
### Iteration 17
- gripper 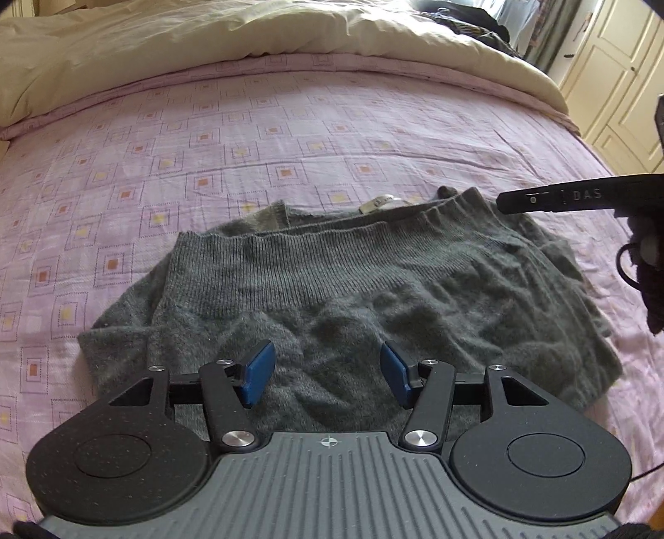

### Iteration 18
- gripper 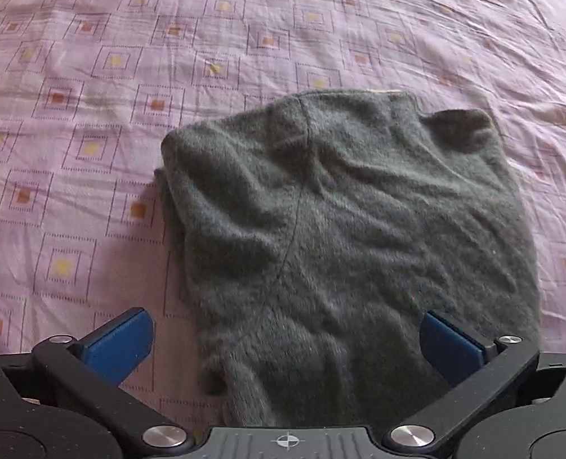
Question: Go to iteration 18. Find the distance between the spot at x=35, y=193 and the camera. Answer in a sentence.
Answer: It's 24.6 cm away.

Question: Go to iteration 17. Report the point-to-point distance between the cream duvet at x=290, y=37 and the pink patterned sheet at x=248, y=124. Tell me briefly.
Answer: roughly 24.0 cm

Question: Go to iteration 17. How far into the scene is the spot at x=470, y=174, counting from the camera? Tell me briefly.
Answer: 35.2 cm from the camera.

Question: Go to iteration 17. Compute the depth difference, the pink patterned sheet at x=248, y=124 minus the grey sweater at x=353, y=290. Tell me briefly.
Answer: Looks like 11.7 cm.

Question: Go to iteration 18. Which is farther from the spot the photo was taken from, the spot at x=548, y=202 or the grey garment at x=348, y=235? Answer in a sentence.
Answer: The spot at x=548, y=202 is the farther one.

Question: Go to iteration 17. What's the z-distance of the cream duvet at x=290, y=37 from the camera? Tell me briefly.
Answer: Estimated at 41.6 cm.

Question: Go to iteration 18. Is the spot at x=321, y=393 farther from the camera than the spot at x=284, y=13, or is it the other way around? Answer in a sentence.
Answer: It's the spot at x=284, y=13.

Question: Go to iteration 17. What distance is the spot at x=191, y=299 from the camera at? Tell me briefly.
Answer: Close to 19.6 cm.

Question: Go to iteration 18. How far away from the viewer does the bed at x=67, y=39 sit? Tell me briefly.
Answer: Close to 30.8 cm.

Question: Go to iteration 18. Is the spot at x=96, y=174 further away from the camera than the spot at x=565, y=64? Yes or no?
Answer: no

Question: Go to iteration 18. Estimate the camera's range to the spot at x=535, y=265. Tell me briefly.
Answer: Approximately 22.9 cm.

